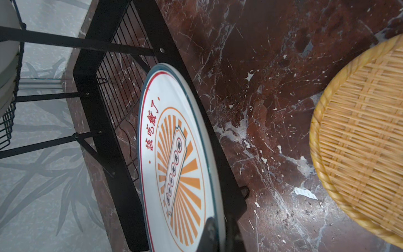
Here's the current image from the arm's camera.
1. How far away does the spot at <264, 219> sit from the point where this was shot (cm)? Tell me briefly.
Estimated at 27.5 centimeters.
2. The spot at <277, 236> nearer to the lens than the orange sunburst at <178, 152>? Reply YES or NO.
NO
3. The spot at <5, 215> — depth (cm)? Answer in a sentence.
It's roughly 63.7 centimeters from the lens.
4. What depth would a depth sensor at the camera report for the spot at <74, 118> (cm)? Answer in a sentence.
It's about 73.0 centimeters away.
